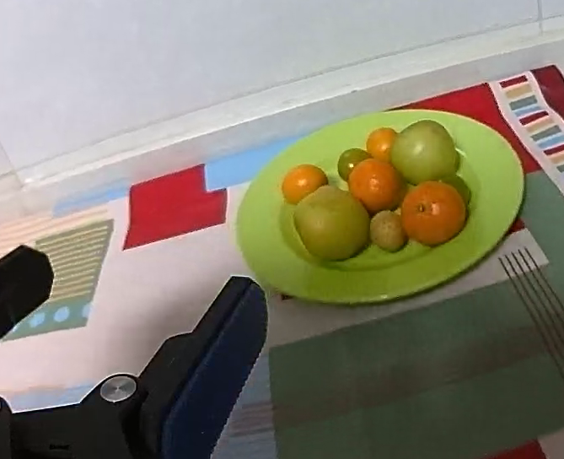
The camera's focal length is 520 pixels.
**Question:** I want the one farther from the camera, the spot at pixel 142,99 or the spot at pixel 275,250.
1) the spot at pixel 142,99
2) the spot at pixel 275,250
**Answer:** 1

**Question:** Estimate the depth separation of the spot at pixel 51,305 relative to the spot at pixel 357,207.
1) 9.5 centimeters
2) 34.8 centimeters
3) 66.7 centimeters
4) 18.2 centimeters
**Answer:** 1

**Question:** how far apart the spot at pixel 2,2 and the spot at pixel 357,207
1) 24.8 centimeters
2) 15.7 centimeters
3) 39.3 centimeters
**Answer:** 3

